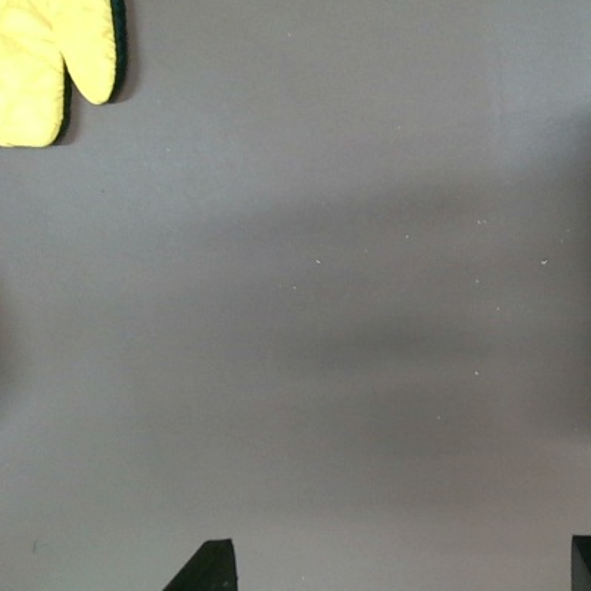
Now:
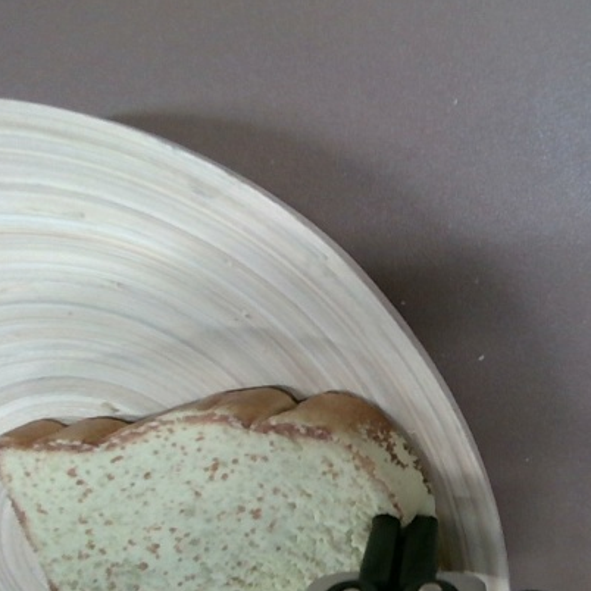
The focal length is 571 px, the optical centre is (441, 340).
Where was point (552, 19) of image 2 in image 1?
[440, 95]
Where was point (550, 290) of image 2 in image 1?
[438, 207]
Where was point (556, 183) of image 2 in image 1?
[441, 162]
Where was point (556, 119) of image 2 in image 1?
[441, 136]
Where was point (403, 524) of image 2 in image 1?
on the gripper
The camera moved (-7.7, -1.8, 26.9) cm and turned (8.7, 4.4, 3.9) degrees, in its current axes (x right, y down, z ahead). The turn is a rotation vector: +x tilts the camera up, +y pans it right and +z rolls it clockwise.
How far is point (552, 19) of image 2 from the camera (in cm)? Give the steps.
Same point in image 1: (440, 95)
Lens distortion: small
Corrected for the turn = (440, 95) rotated by (-8.7, -4.4, -3.9) degrees = (384, 193)
Parallax in y = 193 - 19 = 174 px
Pixels from centre = 193 - 340 = -147 px
Depth = (focal length × move down - pixels from centre × move ahead) / parallax = (571 × (-1.8) - (-147) × 26.9) / 174 = (-1027.8 - (-3954.3)) / 174 = 2926.5 / 174 = 16.8 cm
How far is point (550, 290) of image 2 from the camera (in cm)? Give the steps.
Same point in image 1: (438, 207)
Lens distortion: small
Corrected for the turn = (438, 207) rotated by (-8.7, -4.4, -3.9) degrees = (389, 298)
Parallax in x = 389 - 550 = -161 px
Pixels from centre = 389 - 441 = -52 px
Depth = (focal length × move right - pixels from centre × move ahead) / parallax = (571 × (-7.7) - (-52) × 26.9) / (-161) = (-4396.7 - (-1398.8)) / (-161) = -2997.9 / (-161) = 18.6 cm
